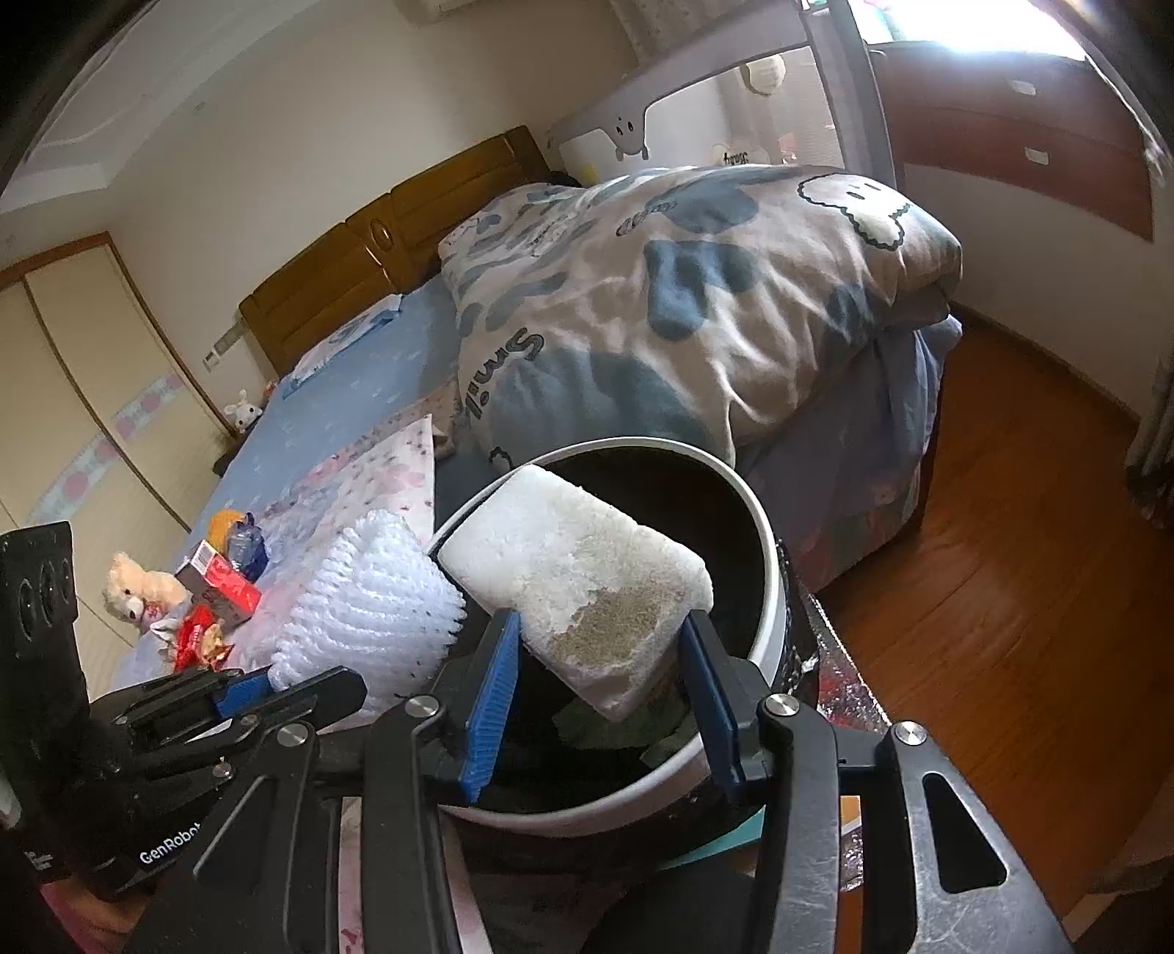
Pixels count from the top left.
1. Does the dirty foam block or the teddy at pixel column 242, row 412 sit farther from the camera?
teddy
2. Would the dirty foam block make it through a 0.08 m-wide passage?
Yes.
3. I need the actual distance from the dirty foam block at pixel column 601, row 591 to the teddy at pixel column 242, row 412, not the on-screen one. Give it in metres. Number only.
2.606
